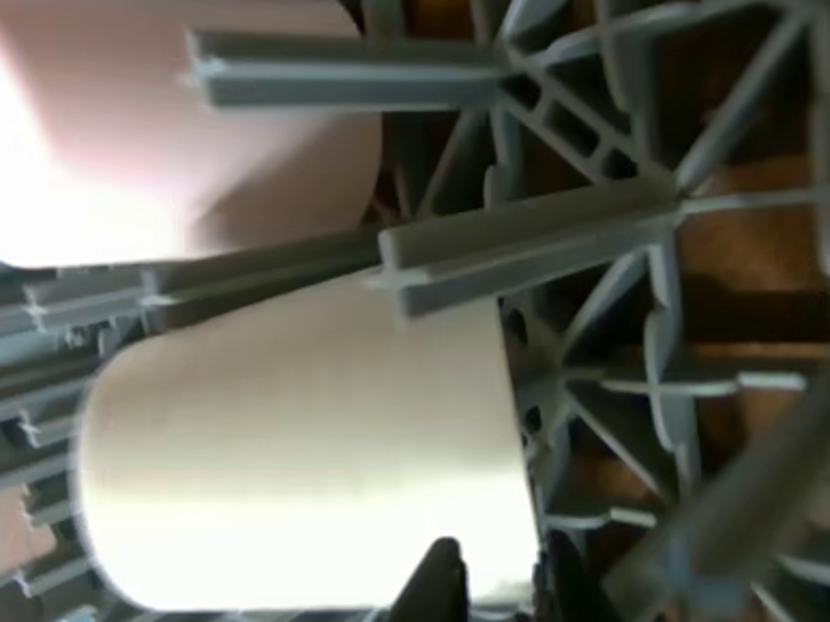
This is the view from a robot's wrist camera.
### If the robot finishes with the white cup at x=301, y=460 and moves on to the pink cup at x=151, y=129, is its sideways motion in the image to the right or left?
left

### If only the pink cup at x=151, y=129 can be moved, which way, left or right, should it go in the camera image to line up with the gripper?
right

